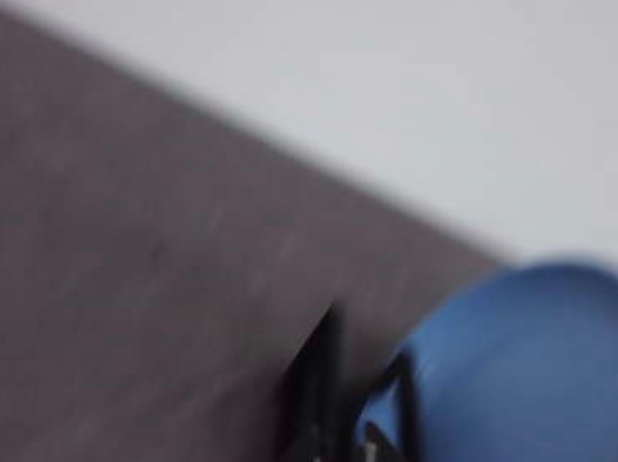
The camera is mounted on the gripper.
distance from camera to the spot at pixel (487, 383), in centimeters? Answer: 45.8 cm
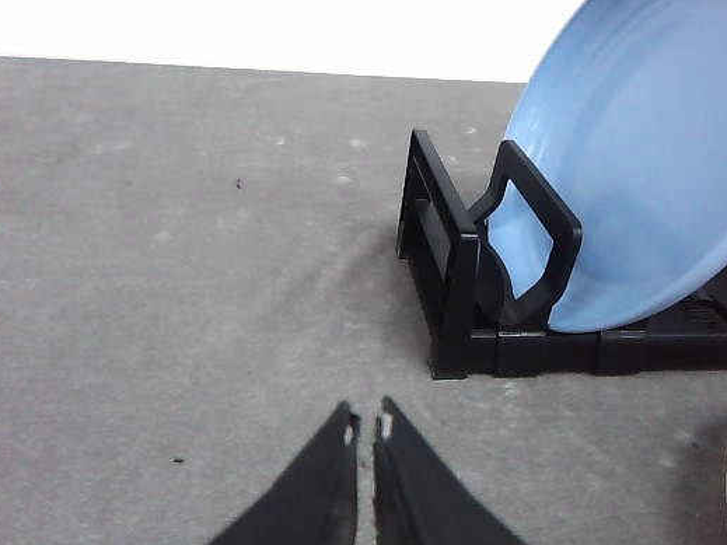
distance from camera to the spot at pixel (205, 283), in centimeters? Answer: 35.4 cm
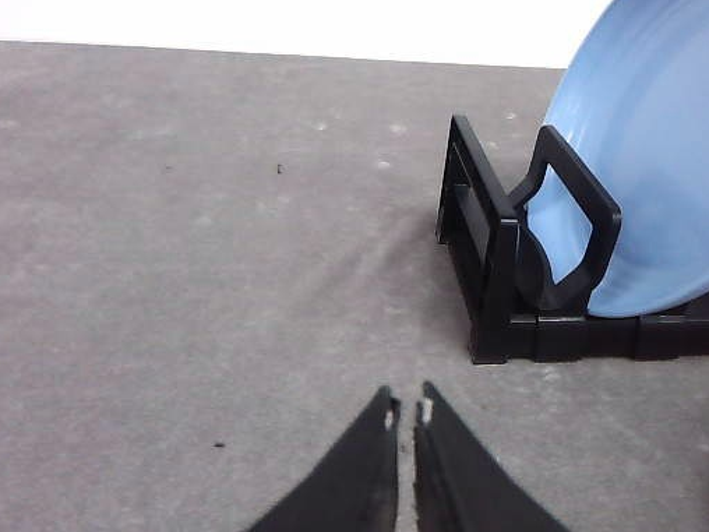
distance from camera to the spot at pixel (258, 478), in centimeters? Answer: 24.6 cm
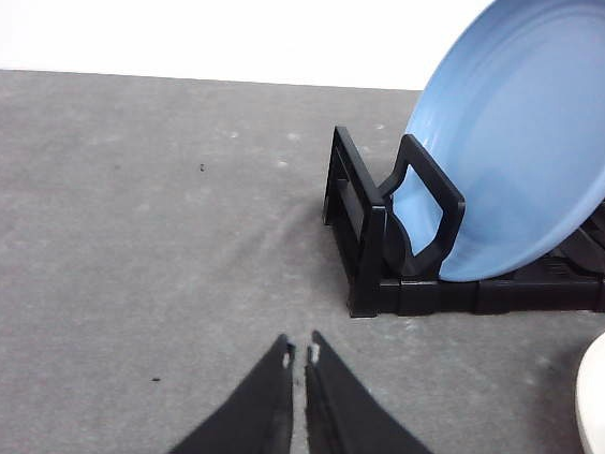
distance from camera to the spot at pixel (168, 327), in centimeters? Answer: 28.2 cm
